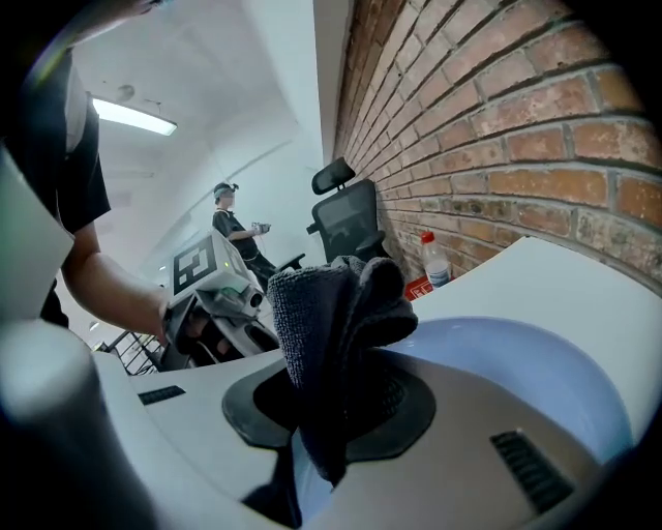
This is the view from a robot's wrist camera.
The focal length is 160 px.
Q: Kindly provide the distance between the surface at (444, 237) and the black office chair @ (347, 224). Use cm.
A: approximately 63.0 centimetres
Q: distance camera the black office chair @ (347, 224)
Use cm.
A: approximately 99.3 centimetres
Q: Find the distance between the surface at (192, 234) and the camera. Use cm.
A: approximately 219.9 centimetres
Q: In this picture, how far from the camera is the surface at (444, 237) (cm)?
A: approximately 45.5 centimetres
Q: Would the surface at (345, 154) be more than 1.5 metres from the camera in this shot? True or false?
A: false
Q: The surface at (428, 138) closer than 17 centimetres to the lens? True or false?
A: false
